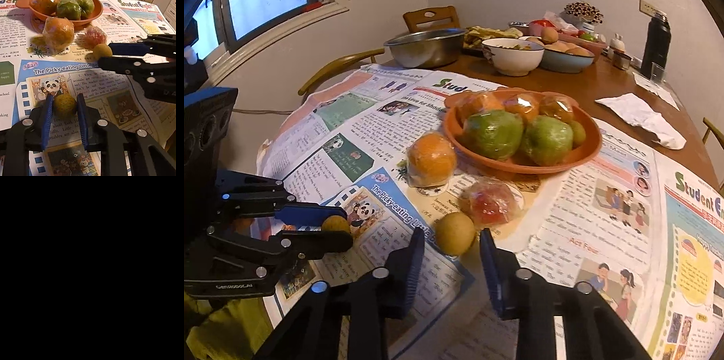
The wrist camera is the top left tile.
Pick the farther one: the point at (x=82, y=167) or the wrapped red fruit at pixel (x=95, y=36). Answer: wrapped red fruit at pixel (x=95, y=36)
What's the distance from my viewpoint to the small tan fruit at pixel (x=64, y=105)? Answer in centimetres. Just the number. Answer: 11.2
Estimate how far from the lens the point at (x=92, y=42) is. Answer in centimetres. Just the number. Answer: 17.6
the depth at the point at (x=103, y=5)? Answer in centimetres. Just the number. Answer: 29.0
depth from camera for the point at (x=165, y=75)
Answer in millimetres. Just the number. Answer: 110
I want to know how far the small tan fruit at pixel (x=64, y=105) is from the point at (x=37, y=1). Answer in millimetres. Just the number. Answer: 163
